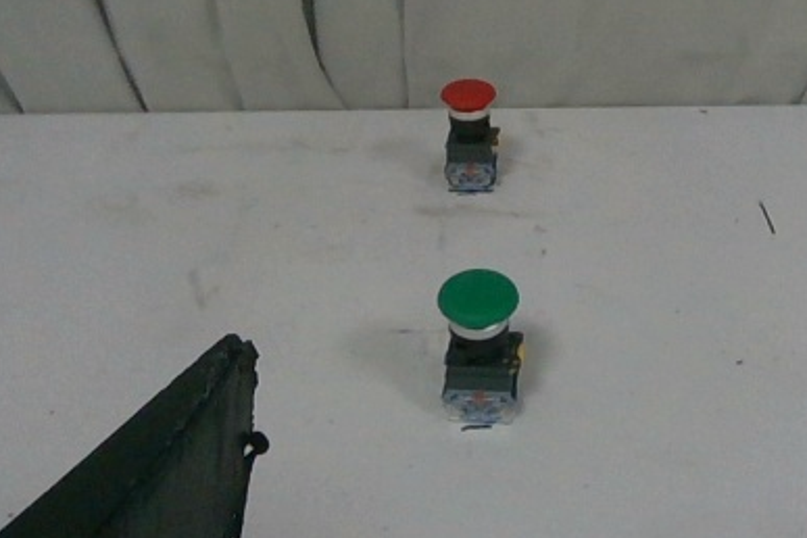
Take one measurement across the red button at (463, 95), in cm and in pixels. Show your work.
Physical span ≈ 3.7 cm
Endpoints: (441, 95), (495, 95)
Span in pixels = 495 - 441 = 54 px
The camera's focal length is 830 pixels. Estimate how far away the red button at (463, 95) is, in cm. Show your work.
Depth = focal length * physical span / span in pixels = 830 * 3.7 / 54 = 56.9 cm
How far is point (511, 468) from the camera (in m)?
0.394
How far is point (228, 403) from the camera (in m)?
0.090
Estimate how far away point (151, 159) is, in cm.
64.3
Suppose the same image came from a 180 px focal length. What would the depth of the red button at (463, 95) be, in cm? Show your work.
Depth = focal length * physical span / span in pixels = 180 * 3.7 / 54 = 12.3 cm
